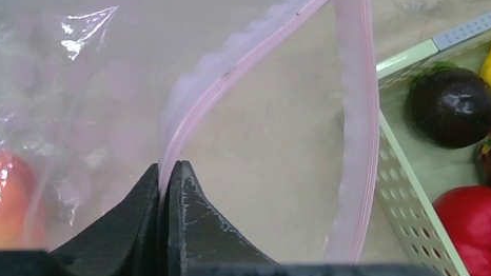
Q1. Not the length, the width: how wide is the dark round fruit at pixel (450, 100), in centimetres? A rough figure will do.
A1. ~6 centimeters

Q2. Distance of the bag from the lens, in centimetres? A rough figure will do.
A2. ~37 centimeters

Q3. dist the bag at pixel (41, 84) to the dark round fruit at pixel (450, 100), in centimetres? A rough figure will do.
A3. ~32 centimeters

